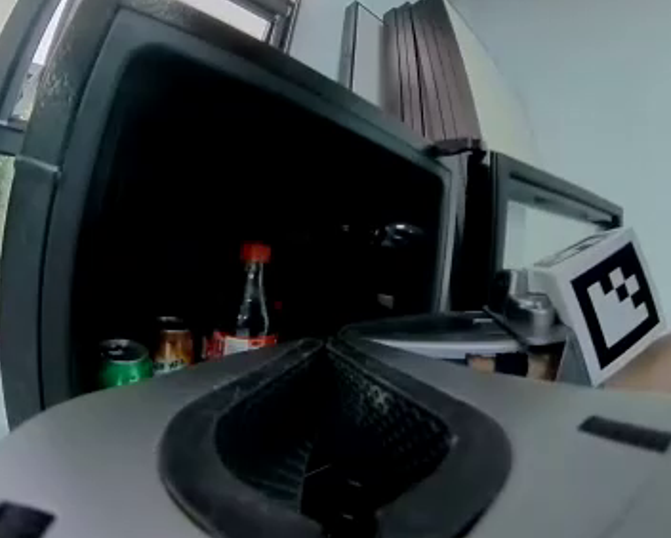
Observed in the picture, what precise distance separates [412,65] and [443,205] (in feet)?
2.262

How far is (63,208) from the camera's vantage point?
0.087 metres

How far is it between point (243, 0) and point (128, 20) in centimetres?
119.4

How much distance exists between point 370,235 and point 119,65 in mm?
275

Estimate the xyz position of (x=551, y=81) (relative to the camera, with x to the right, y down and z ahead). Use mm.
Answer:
(1118, -881, 1055)

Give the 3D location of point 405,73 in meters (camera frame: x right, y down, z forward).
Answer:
(0.224, -0.591, 0.740)

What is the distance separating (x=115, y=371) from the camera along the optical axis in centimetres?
21.8

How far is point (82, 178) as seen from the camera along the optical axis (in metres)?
0.089

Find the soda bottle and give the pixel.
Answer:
(252, 302)

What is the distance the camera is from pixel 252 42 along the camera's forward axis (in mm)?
126

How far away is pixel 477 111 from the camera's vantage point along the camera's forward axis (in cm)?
59.7

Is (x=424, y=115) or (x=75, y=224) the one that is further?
(x=424, y=115)

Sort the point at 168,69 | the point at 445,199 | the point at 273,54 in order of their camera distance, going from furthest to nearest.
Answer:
the point at 445,199, the point at 273,54, the point at 168,69

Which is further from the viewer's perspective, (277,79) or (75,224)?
(277,79)

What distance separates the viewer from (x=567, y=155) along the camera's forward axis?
106.7 centimetres

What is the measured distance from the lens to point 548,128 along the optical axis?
1.110 metres

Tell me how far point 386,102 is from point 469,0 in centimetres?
145.5

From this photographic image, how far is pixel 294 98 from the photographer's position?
154mm

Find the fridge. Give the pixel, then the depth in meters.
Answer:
(73, 199), 0.088 meters
